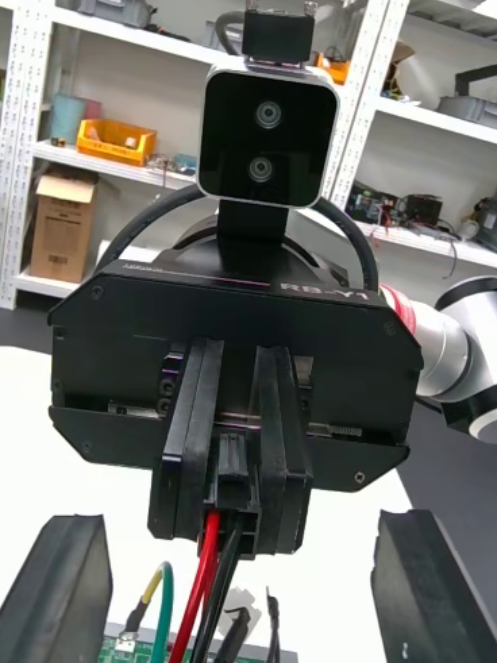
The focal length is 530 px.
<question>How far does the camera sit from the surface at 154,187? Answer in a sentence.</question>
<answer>The camera sees the surface at 154,187 at a depth of 2.73 m.</answer>
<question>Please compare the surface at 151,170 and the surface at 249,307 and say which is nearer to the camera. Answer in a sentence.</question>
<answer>Of the surface at 151,170 and the surface at 249,307, the camera is closer to the surface at 249,307.</answer>
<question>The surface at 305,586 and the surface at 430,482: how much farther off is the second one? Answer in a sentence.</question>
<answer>The range offset of the surface at 430,482 beyond the surface at 305,586 is 1.49 m.</answer>
